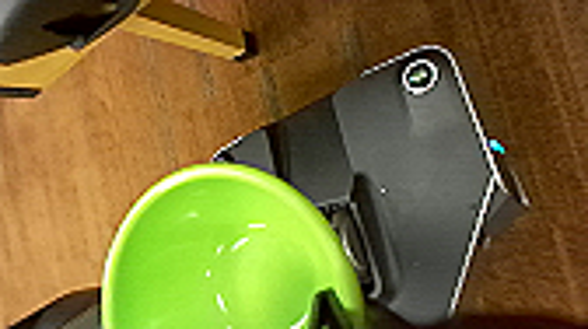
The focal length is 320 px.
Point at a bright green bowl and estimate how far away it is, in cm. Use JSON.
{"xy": [225, 257], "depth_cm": 16.9}
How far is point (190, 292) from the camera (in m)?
0.160
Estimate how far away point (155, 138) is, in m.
1.517
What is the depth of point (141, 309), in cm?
14.8
